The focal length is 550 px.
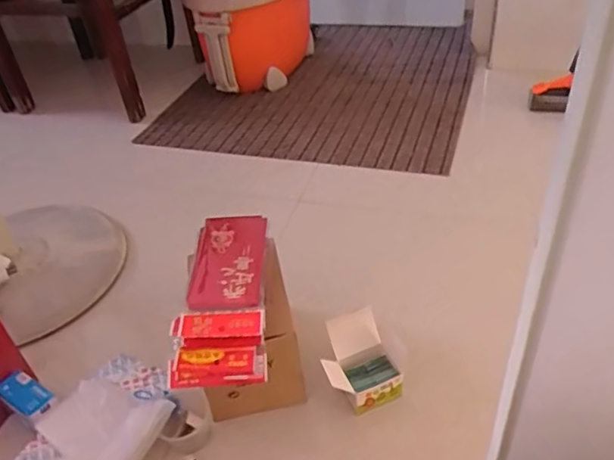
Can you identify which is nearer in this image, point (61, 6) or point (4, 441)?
point (4, 441)

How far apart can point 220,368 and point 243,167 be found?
67.8 cm

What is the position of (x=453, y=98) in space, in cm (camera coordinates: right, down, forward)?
(37.1, -33.4, 140.5)

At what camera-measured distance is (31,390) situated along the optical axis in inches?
30.33

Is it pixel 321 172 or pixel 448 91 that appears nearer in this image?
pixel 321 172

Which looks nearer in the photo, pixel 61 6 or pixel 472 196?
pixel 472 196

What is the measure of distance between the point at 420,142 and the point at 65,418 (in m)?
0.905

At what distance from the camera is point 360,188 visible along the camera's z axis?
1.140 metres

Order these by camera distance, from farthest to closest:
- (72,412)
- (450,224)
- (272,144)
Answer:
(272,144) → (450,224) → (72,412)

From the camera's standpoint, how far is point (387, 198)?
1.115 meters

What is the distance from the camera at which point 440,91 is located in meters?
1.426

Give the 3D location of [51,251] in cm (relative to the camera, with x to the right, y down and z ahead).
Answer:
(-46.5, 3.9, 100.6)

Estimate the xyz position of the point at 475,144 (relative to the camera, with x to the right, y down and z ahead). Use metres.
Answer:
(0.373, -0.191, 1.228)

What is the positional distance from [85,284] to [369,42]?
3.665ft

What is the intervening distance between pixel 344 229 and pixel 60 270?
1.720ft

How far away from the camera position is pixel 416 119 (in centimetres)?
132.5

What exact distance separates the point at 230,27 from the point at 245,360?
90.4 cm

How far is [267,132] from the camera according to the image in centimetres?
134.4

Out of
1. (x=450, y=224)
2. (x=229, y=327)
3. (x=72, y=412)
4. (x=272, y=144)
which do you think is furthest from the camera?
(x=272, y=144)

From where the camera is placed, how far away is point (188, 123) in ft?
4.502

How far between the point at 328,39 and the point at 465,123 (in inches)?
24.32

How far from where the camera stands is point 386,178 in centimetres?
117.1

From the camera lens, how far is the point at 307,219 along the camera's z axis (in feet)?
3.559
